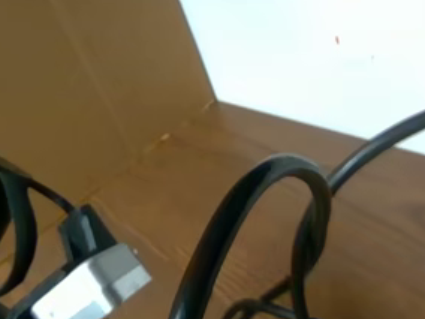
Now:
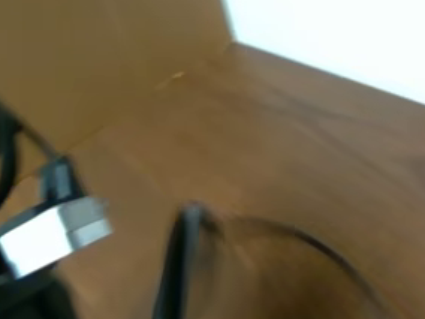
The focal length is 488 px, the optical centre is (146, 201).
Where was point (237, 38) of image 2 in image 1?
[217, 97]
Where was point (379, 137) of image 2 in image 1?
[374, 186]
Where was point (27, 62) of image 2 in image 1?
[15, 135]
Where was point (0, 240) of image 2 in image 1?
moved
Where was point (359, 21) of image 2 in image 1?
[340, 77]
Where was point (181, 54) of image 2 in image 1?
[166, 116]
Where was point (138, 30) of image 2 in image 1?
[122, 97]
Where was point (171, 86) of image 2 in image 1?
[158, 147]
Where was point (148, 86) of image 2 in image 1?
[136, 149]
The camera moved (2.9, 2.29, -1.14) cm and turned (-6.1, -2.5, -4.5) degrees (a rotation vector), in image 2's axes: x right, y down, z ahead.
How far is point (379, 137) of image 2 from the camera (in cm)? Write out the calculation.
Same point in image 1: (374, 186)
Lens distortion: small
With the camera's turn undone = (374, 186) rotated by (6.1, 2.5, 4.5) degrees = (405, 152)
Disparity in x = 405 - 379 = 26 px
Pixels from centre = 405 - 146 = 259 px
Depth = (focal length * move right - pixels from centre * move ahead) / disparity = (488 * 2.9 - 259 * (-1.14)) / 26 = (1415.2 - (-295.26)) / 26 = 1710.46 / 26 = 65.8 cm
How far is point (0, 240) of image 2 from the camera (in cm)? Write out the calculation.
Same point in image 1: it moved, so can't triangulate
Depth: about 24.6 cm
